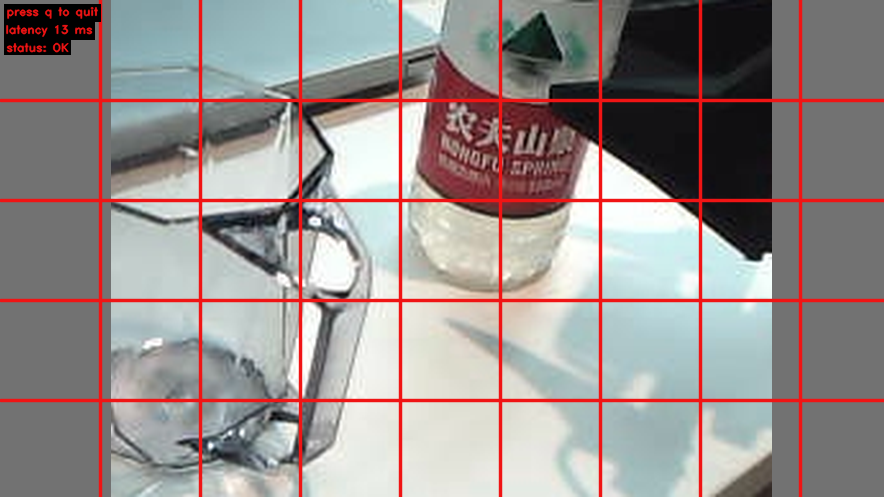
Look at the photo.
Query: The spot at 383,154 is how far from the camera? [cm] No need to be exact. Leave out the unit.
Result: 52
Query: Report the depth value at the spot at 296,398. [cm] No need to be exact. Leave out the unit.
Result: 35
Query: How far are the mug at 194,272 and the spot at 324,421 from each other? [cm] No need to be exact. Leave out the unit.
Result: 6
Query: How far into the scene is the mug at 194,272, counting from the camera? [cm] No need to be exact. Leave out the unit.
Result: 30
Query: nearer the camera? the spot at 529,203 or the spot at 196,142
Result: spot at 196,142
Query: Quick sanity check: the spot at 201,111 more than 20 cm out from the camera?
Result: yes
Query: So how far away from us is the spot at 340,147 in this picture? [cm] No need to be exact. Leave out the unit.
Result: 52
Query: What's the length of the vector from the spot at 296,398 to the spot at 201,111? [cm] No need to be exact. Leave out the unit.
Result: 9
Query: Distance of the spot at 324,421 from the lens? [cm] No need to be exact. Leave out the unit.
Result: 34
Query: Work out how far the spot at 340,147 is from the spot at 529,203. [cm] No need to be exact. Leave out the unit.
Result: 12
